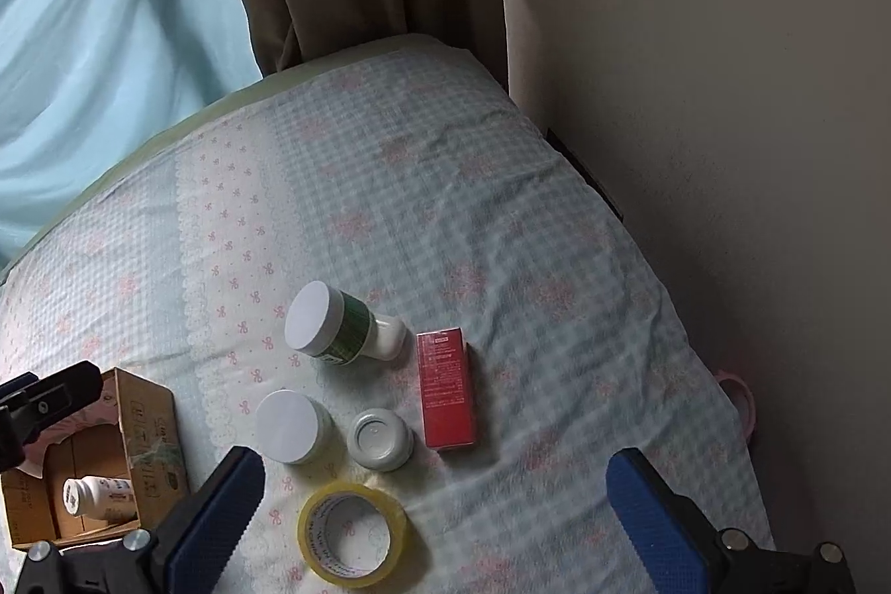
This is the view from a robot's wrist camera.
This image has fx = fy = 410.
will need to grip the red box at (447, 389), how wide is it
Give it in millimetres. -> 46
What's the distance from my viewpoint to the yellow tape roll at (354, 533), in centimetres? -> 34.3
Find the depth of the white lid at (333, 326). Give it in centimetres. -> 34.8
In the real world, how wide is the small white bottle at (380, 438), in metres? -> 0.056
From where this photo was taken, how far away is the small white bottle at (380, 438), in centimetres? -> 33.2
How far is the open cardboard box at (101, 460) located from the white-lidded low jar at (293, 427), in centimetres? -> 31.9
